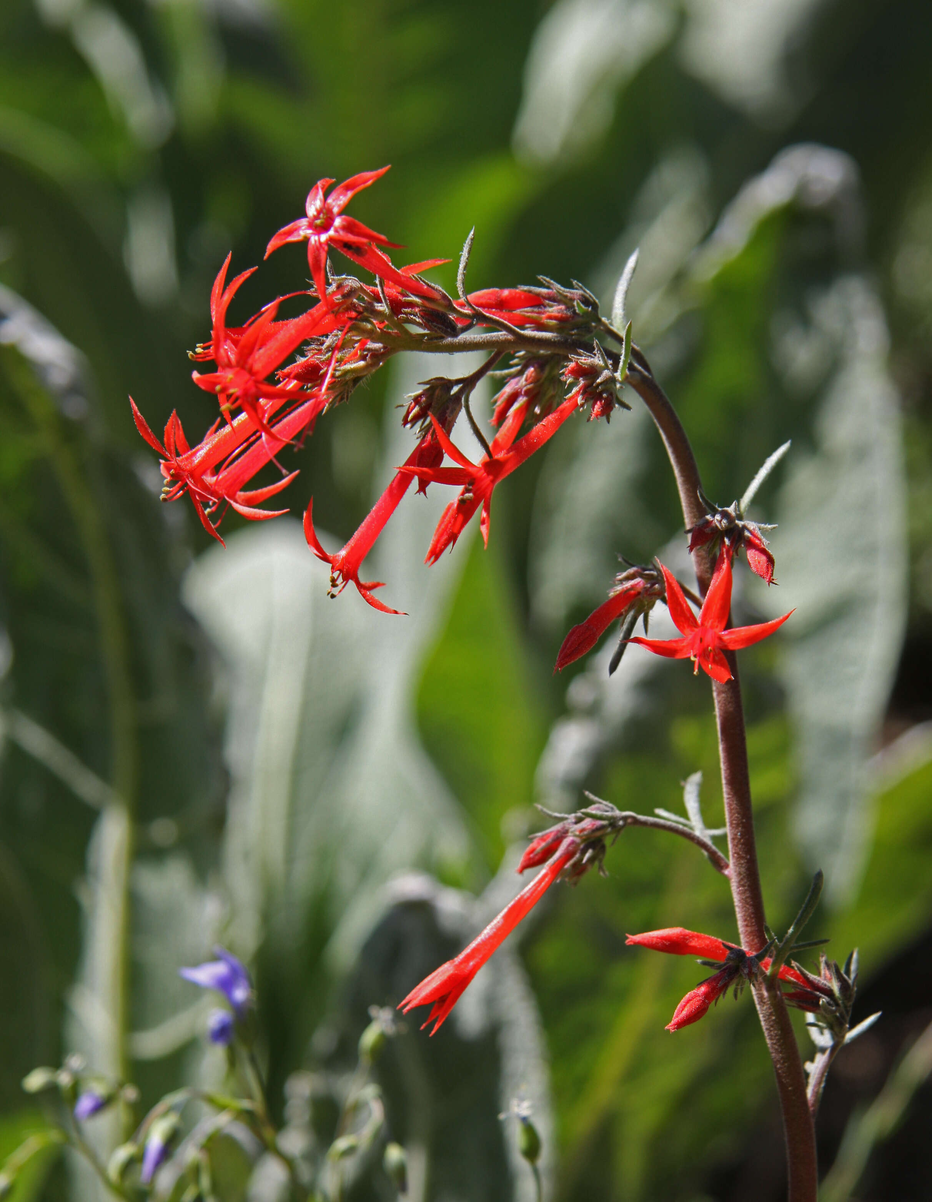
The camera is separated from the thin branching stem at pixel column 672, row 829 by 23.5 centimetres.
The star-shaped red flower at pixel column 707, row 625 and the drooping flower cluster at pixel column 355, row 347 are 6.0 centimetres apart.
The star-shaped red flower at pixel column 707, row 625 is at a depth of 21.7 centimetres.
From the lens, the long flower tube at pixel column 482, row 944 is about 23.3 centimetres away.
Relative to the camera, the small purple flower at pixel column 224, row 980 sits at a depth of 30.3 centimetres.
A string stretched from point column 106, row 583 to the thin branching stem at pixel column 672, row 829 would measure 25.5 centimetres.
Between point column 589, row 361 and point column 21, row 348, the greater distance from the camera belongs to point column 21, row 348.
